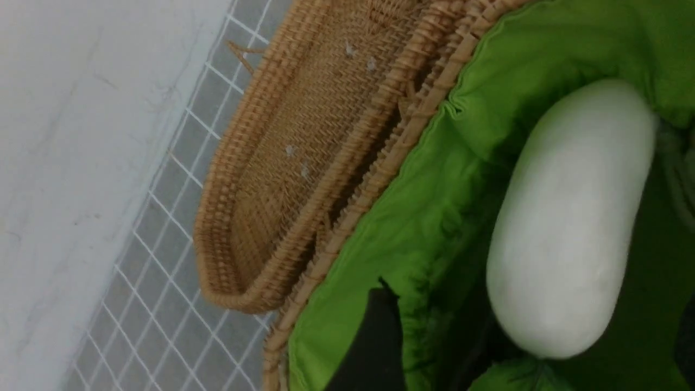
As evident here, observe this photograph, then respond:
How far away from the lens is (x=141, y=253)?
474mm

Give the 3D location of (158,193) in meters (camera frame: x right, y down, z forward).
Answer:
(-0.182, -0.007, 0.466)

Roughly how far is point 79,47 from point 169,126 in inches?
4.21

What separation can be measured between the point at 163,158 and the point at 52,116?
0.326 feet

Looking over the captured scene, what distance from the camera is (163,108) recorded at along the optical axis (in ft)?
1.519

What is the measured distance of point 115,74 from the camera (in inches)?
16.20

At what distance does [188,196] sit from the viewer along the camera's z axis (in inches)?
17.33

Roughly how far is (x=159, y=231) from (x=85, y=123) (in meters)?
0.113

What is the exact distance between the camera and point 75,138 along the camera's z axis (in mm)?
420

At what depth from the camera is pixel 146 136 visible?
467 mm

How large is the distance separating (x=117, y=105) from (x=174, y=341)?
0.213 meters

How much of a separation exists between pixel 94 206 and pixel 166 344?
0.150m

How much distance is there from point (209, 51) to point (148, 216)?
16.6 centimetres

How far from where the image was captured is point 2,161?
0.390 metres

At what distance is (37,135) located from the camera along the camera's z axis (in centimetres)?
39.8

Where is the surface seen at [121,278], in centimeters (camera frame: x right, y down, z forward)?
(-22.7, 7.6, 48.9)

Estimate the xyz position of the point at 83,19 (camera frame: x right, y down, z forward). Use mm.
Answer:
(-201, -137, 370)

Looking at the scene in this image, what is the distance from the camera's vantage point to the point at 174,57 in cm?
44.0
